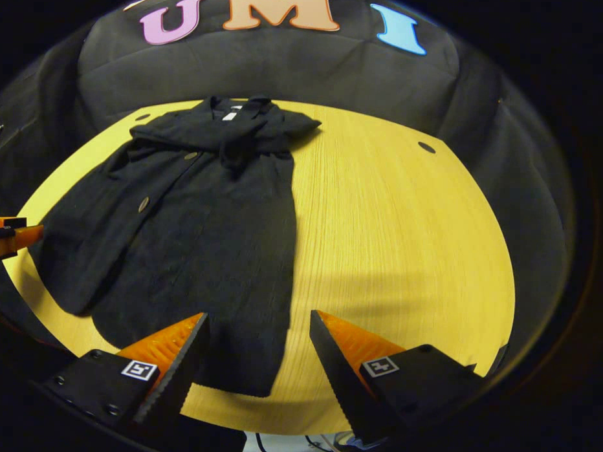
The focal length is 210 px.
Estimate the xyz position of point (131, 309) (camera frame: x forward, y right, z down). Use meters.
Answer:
(0.131, -0.149, 0.084)

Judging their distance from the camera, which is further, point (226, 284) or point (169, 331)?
point (226, 284)

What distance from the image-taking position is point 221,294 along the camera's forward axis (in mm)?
163

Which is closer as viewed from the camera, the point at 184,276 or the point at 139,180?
the point at 184,276

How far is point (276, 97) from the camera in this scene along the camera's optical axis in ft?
2.05

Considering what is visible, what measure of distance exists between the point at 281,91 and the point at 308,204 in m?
0.61

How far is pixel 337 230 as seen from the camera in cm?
23.7

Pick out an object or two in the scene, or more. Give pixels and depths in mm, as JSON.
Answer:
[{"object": "table", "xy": [397, 249], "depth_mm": 234}, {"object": "garment", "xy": [196, 236], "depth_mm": 197}]

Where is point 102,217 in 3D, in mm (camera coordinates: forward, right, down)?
(181, -246, -20)

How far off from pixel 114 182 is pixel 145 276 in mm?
209

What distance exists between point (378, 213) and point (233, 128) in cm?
25.3

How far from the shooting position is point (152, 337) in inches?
3.17

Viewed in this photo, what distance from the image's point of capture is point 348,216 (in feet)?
0.84

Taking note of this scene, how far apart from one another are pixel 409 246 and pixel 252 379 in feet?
0.77

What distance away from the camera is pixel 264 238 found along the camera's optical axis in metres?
0.21

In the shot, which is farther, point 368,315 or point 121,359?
point 368,315

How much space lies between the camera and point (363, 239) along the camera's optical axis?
23.5 cm

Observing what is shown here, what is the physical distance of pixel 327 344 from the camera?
0.340ft
